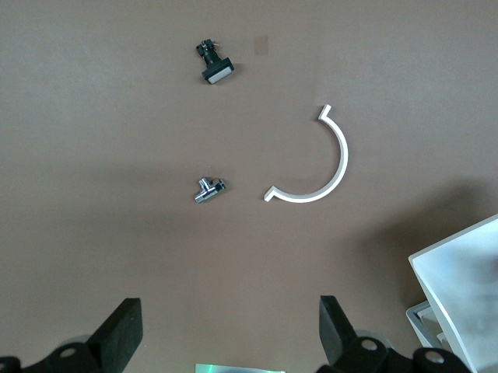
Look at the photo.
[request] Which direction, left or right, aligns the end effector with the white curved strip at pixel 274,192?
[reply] right
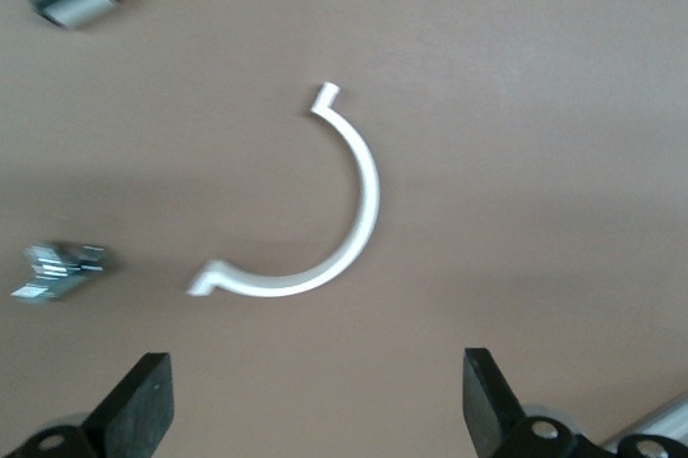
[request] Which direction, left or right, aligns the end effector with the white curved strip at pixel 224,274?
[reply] left
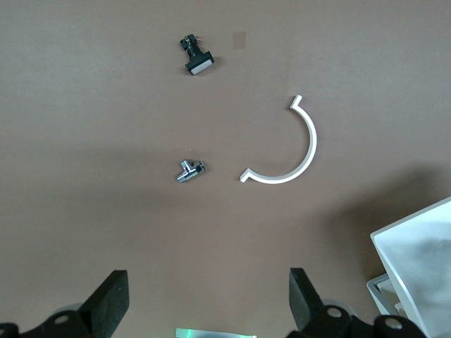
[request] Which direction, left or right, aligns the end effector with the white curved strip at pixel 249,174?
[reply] right
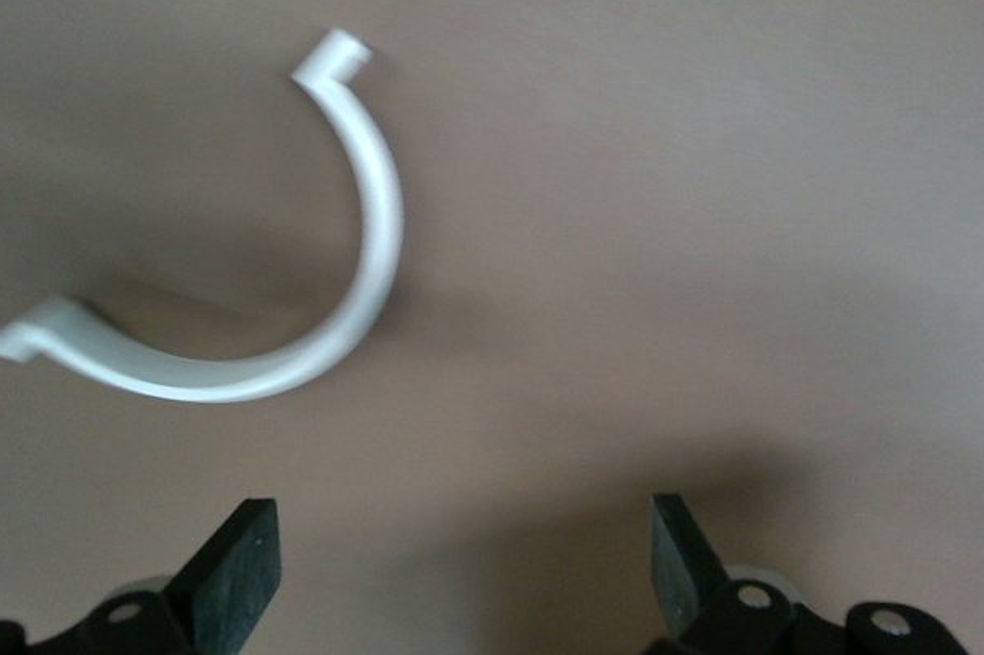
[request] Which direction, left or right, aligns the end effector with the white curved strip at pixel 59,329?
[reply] left
